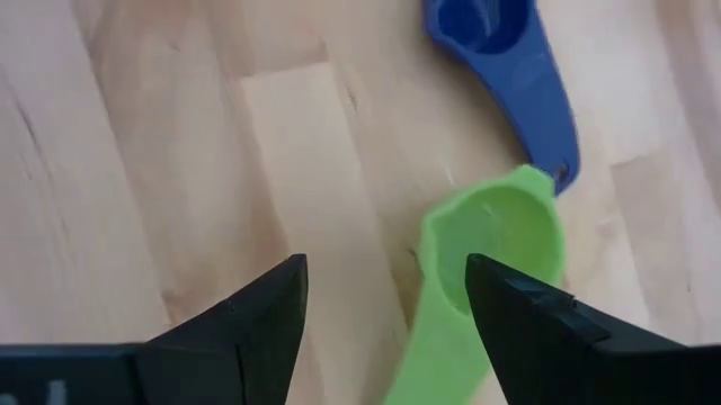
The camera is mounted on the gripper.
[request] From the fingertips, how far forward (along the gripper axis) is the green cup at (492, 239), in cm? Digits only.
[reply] 5.7
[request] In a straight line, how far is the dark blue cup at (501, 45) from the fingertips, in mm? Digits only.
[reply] 125
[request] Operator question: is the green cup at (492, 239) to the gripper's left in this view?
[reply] no
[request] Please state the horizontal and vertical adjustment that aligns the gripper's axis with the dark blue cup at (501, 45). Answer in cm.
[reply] 5.6 right; 6.6 up
